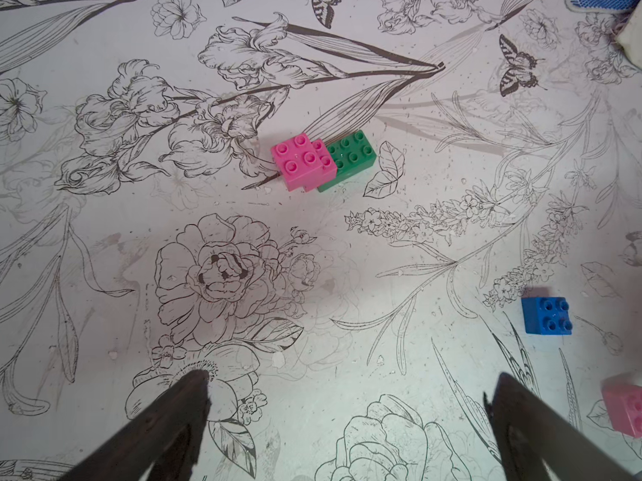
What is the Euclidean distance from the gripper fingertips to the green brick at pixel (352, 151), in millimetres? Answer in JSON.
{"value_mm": 218}
